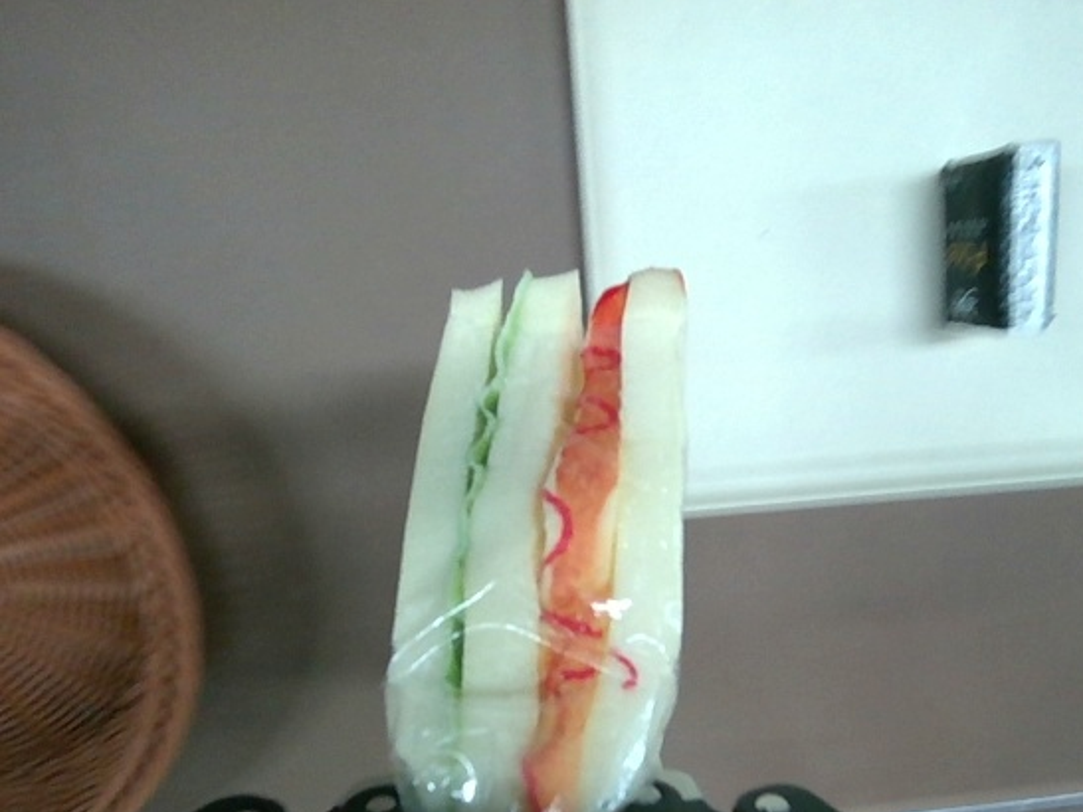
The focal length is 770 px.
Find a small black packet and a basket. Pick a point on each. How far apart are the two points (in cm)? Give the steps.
Small black packet: at (1000, 195), depth ≈ 31.1 cm
Basket: at (99, 597), depth ≈ 36.4 cm
Offset across the image ≈ 44.0 cm
Depth offset = 36.4 − 31.1 = 5.3 cm
Total distance = √(offset across the image² + depth offset²) = √(44.0² + 5.3²) = 44.3 cm
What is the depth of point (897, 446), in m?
0.388
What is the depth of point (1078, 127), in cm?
35.2
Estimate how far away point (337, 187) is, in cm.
33.8
